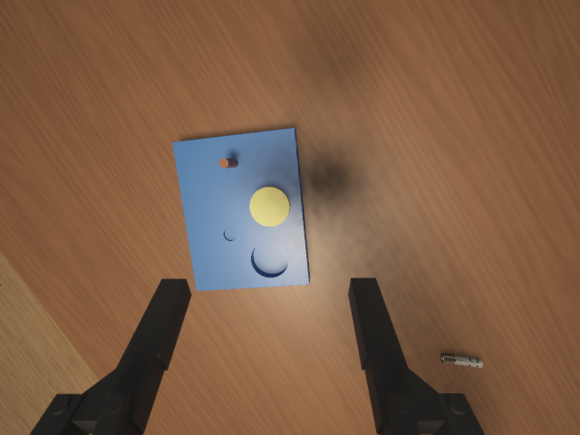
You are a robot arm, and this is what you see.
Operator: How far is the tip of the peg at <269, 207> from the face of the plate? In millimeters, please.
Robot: 9
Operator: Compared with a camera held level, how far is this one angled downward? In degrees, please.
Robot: 78
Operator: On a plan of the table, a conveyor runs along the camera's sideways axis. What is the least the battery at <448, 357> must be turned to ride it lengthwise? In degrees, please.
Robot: 5
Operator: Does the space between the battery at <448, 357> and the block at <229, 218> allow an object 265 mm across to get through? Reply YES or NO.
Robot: NO
